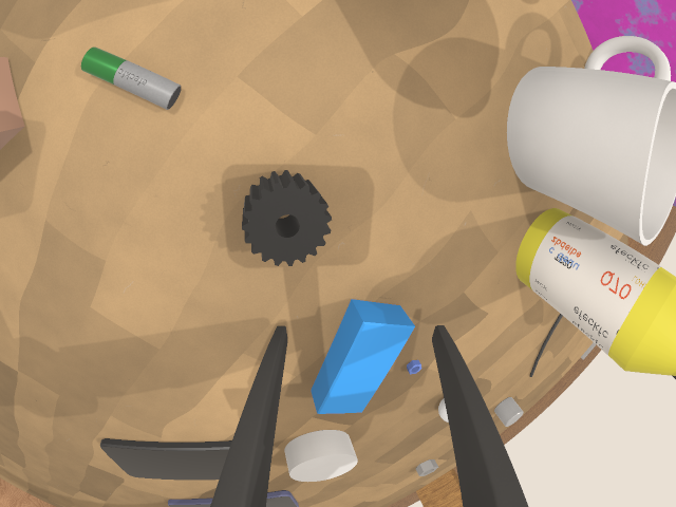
Is the phone at pixel [168, 458] further left than the gripper is? Return a boolean.
True
Along the approach axis only, how far from the fingertips to point [265, 17] (millimetres)? Write numbers in words.
Eighteen millimetres
The battery or the gear: which one is nearer the fingertips?
The gear
Tell me the along-axis distance from the gripper's tips to the nut at pixel [414, 367]. Measure in millimetres. Write numbers in words.
Twenty-three millimetres
Vertically, in the gripper's view, how far is the phone at pixel [168, 458] from the jaws' center line (millimetres)? Write numbers in words.
Down by one hundred twenty-eight millimetres
Please estimate the fingertips' distance from the block at pixel [360, 356]. Measure in millimetres. Write numbers in words.
Fifteen millimetres
Side of point [265, 17] with respect to the end effector: left or right?
Left
